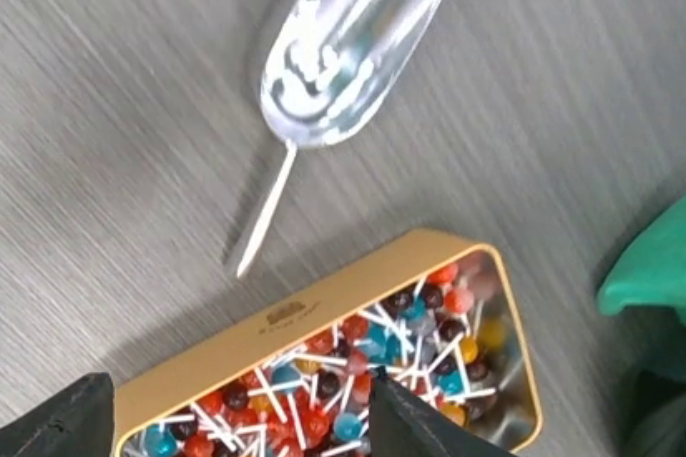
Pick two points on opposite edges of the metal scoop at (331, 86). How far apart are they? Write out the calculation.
Actual size ≈ 5.5 cm
Endpoints: (266, 55), (376, 109)
Size in the image = sqrt((376 - 266)^2 + (109 - 55)^2) = 123 px
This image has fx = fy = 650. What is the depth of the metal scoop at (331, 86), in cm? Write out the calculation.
Distance = focal length * actual size / size in the image = 650 * 5.5 / 123 = 29.1 cm
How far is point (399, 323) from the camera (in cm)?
32.1
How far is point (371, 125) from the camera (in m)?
0.310
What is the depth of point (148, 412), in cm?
26.7
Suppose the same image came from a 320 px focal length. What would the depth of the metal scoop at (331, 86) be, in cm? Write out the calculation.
Distance = focal length * actual size / size in the image = 320 * 5.5 / 123 = 14.3 cm
